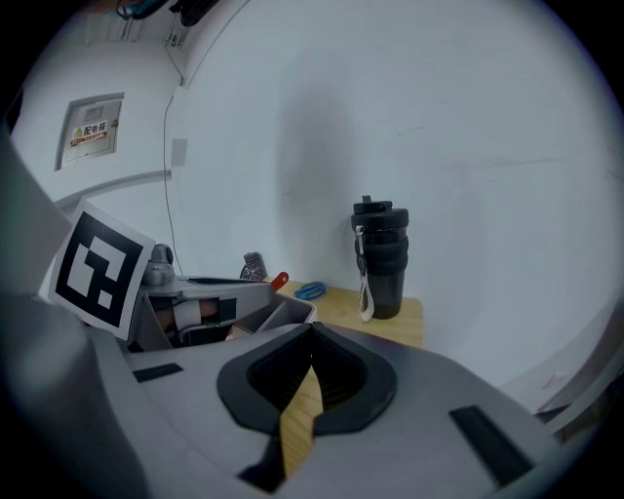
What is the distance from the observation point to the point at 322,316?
28.0cm

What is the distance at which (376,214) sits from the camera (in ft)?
0.592

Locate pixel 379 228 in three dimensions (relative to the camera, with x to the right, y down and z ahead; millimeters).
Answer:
(87, -29, 183)

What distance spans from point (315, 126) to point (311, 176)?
10.8 centimetres

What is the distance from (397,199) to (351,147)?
12.4 centimetres

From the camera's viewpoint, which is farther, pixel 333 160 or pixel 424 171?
pixel 333 160

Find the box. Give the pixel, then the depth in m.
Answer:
[286, 315], 0.232 m

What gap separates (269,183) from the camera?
0.367m

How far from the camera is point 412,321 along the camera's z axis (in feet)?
0.687

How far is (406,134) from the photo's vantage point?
0.578 ft

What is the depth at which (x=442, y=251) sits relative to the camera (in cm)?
20.4

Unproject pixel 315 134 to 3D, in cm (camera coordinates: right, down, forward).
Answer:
(0.4, -23.7, 25.7)

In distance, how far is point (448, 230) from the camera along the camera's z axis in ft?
0.622

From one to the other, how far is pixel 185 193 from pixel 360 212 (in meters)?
1.182

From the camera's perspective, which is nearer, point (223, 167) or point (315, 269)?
point (315, 269)

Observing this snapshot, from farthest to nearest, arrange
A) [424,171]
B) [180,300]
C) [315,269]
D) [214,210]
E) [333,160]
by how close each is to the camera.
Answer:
1. [214,210]
2. [315,269]
3. [333,160]
4. [424,171]
5. [180,300]

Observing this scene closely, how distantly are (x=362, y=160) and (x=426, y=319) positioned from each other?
13.46 inches

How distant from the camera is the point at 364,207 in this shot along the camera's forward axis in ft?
0.677
